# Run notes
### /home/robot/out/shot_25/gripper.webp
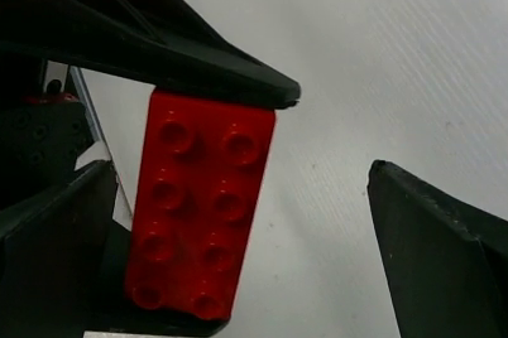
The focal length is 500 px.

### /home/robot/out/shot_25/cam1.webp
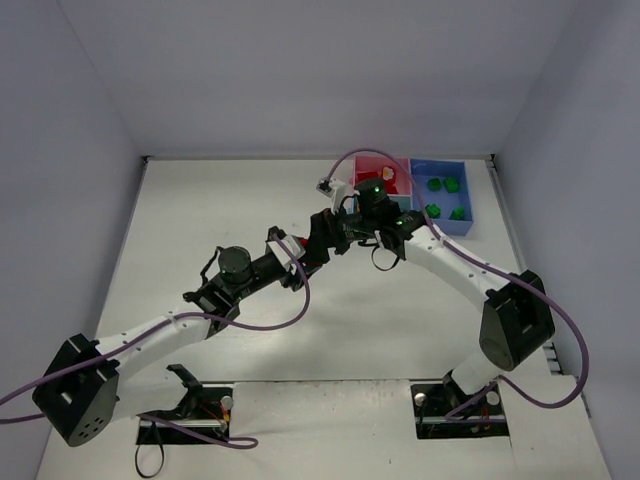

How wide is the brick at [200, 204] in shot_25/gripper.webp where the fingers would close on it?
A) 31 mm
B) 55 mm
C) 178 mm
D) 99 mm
A)
